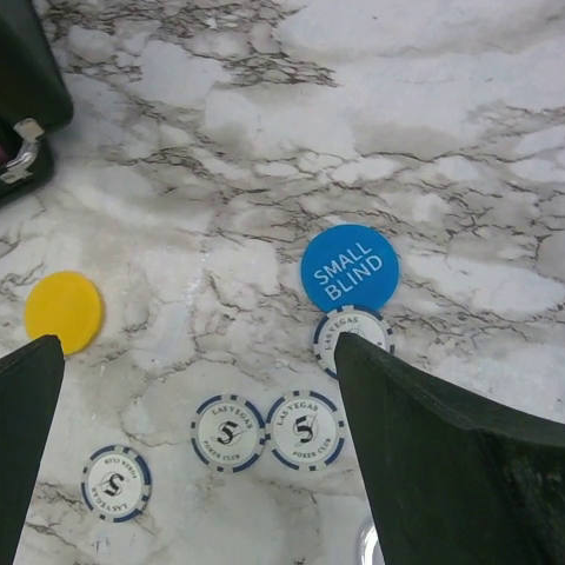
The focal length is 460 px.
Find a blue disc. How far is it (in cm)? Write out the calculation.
Position in the image: (349, 264)
Opposite edges: (300, 268), (398, 266)
Apparent span = √((398 - 300)² + (268 - 266)²) = 98 px
Actual span ≈ 5.0 cm
Distance = focal length · actual span / apparent span = 460 · 5.0 / 98 = 23.5 cm
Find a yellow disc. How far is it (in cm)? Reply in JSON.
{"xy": [64, 305], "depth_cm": 27.3}
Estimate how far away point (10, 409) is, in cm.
10.9
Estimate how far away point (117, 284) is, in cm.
27.3
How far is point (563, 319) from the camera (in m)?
0.221
